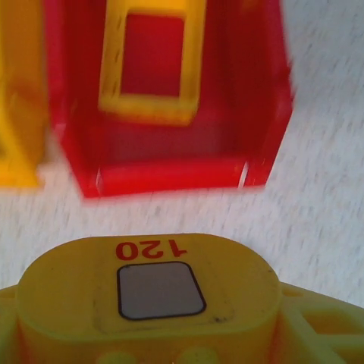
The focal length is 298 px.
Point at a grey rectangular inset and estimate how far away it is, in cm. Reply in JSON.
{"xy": [160, 290], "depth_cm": 6.7}
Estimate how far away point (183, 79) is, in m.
0.22
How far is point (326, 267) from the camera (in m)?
0.22
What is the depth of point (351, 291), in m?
0.22
